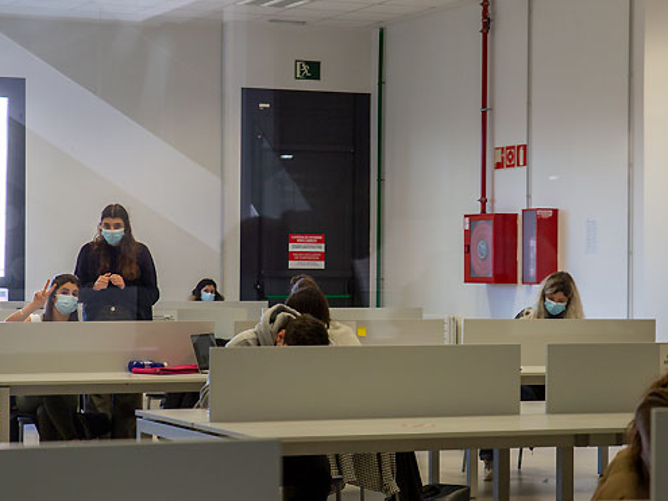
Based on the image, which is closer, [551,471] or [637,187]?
[551,471]

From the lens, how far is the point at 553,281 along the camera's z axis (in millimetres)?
7197

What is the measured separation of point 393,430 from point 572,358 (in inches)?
37.8

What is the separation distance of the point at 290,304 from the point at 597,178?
468 cm

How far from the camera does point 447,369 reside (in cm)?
459

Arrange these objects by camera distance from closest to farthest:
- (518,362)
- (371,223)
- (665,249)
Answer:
(518,362)
(665,249)
(371,223)

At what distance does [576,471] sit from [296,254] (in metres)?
3.06

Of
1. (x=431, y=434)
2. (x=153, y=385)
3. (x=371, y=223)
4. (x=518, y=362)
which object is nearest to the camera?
(x=431, y=434)

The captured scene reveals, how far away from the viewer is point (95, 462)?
1.67 m

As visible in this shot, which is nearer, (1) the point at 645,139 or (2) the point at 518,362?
(2) the point at 518,362

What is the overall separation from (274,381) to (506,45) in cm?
638

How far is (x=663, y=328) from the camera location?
8152mm

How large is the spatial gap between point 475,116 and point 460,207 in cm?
76

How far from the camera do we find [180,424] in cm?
415

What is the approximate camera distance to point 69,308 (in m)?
6.41

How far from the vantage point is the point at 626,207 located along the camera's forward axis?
885 cm

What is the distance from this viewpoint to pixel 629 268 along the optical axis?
8.84 m

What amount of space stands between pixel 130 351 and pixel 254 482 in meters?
4.47

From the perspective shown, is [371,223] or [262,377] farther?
[371,223]

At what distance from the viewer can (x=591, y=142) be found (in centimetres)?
920

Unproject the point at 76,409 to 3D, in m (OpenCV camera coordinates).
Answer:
(-1.27, 0.78, 6.18)

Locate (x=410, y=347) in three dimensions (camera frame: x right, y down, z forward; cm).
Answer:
(28, 35, 453)

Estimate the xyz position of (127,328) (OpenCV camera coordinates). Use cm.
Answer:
(-100, 38, 610)
